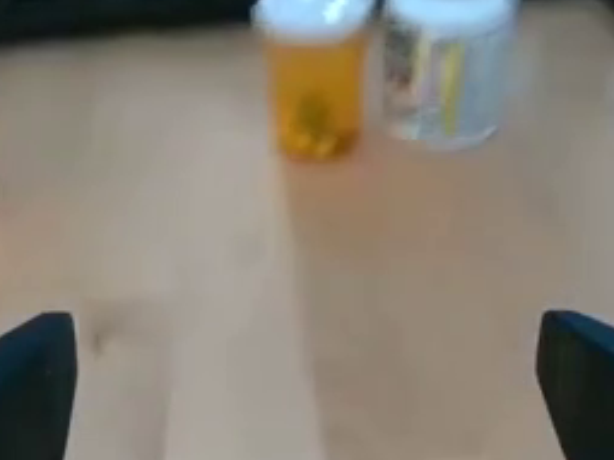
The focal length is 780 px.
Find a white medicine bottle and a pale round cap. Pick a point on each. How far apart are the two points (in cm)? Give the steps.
White medicine bottle: pixel (451, 3), depth ≈ 29.2 cm
Pale round cap: pixel (316, 3), depth ≈ 30.7 cm
Difference across the image ≈ 4.9 cm
Depth difference = 30.7 - 29.2 = 1.5 cm
Distance = √(difference across the image² + depth difference²) = √(4.9² + 1.5²) = 5.1 cm
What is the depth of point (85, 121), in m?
0.379
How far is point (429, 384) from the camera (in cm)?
24.5
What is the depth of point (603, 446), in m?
0.091
